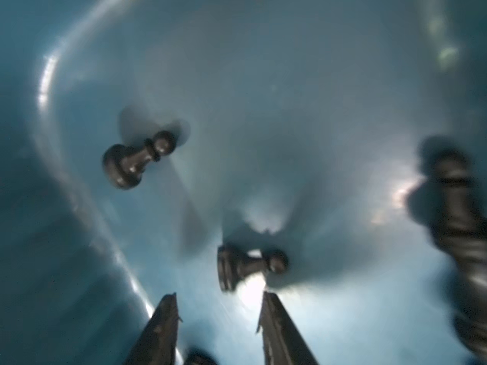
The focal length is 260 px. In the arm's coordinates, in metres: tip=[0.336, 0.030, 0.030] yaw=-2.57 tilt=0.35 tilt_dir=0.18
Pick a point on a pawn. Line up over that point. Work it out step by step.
Pawn: pixel (238, 265)
Going straight down, the gripper lands at: (227, 280)
Offset right in the image ≈ 0.006 m
Offset up in the image ≈ 0.015 m
Image right, in the arm's axes = (cos(yaw), sin(yaw)) = (cos(-2.57), sin(-2.57)) = (-0.841, -0.541)
Image up, in the arm's axes = (-sin(yaw), cos(yaw)) = (0.541, -0.841)
Move = offset right × image right + offset up × image up = 0.006 × (-0.841, -0.541) + 0.015 × (0.541, -0.841) = (0.003, -0.016) m
New position = tip + move = (0.336, 0.030) + (0.003, -0.016) = (0.339, 0.014) m
Length of the move = √(0.003² + (-0.016)²) = 0.016 m
Lined up before the move (within 0.02 m)? 0.016 < 0.02, so yes
